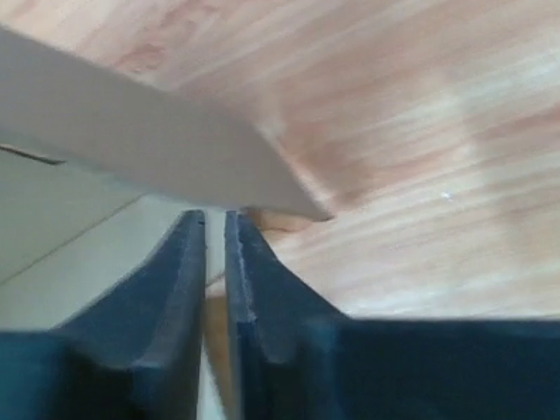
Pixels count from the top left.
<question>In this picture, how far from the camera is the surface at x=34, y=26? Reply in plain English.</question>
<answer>Approximately 36 cm.</answer>
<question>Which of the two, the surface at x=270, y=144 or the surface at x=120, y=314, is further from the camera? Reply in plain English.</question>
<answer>The surface at x=270, y=144, I'd say.</answer>
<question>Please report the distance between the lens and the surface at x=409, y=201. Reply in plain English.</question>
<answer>Roughly 24 cm from the viewpoint.</answer>
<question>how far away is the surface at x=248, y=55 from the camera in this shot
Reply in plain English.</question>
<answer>28 cm or so.</answer>
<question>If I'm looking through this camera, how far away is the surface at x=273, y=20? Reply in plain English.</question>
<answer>27 cm or so.</answer>
